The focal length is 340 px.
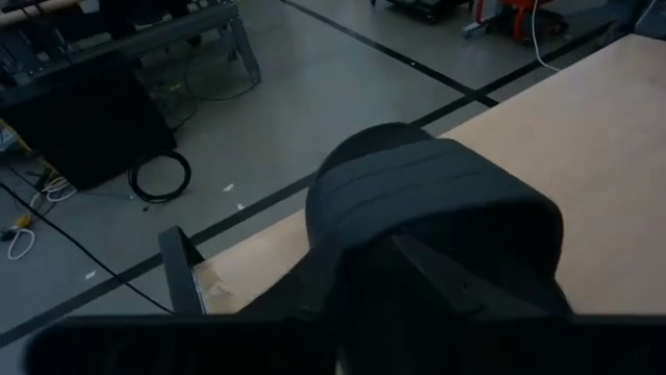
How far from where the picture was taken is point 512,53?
2.13 metres

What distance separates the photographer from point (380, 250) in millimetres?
96

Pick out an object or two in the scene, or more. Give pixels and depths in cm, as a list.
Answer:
- wide strap [437,193]: 10.7 cm

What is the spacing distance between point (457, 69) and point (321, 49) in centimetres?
107.7

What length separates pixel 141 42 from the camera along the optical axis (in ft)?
6.19

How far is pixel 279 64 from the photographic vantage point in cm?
255.3

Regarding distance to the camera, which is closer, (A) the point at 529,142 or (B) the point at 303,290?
(B) the point at 303,290

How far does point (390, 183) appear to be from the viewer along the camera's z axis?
114mm

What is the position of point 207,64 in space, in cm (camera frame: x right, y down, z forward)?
(-101.2, -100.1, 265.1)

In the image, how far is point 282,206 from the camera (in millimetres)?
1555

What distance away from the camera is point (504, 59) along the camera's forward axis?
209.0cm

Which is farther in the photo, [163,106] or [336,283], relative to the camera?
[163,106]

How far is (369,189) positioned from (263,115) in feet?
6.90

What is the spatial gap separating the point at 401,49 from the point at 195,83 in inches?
61.08

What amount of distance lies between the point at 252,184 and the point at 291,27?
6.409ft

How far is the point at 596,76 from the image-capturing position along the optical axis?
25.2 centimetres

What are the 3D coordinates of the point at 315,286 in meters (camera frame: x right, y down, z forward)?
(-0.004, 0.019, 0.068)

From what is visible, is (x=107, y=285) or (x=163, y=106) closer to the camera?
(x=107, y=285)
